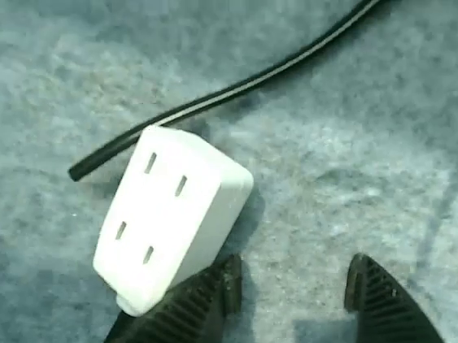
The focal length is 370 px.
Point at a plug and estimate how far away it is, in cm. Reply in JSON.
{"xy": [181, 195], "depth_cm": 9.5}
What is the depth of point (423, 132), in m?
0.114
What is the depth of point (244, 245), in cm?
12.1
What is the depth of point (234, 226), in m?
0.121
